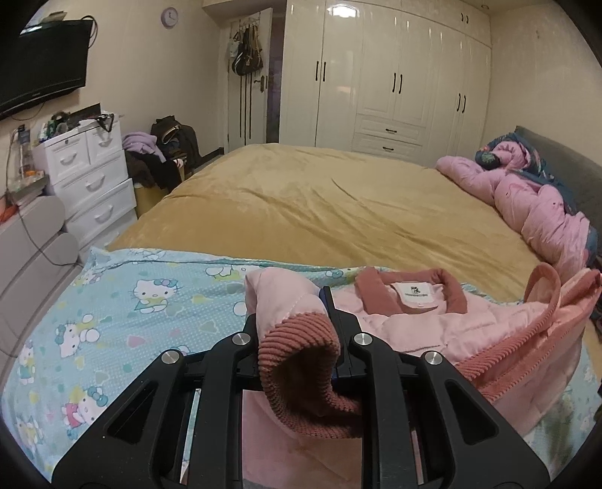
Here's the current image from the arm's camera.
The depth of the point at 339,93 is 2.03 metres.
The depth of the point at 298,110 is 2.18 metres.
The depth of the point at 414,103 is 1.95 metres.
